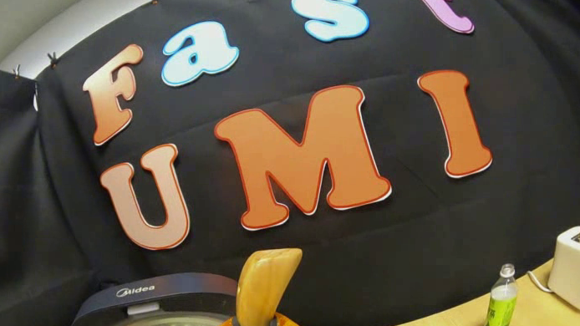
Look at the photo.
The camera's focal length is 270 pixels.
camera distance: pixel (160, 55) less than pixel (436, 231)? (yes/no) No.
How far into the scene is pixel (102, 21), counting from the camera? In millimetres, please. I'd say 745 mm.
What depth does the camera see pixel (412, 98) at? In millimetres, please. Around 594 mm.
